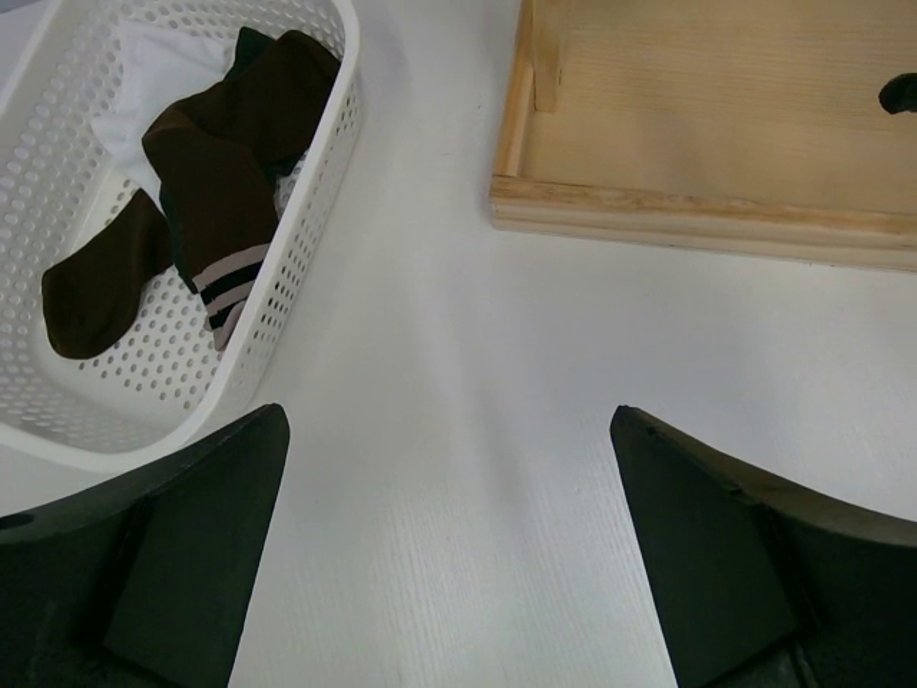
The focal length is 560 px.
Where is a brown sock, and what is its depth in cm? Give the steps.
Position in the image: (93, 290)
Edges: (49, 334), (168, 230)
Span in the image = √((168 − 49)² + (334 − 230)²) = 158 px
Actual span ≈ 12.0 cm
Depth = focal length × actual span / span in the image = 560 × 12.0 / 158 = 42.5 cm
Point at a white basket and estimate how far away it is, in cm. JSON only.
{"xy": [112, 412], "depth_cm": 40.9}
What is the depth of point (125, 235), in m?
0.435
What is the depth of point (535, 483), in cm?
36.9
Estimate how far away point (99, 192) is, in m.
0.452
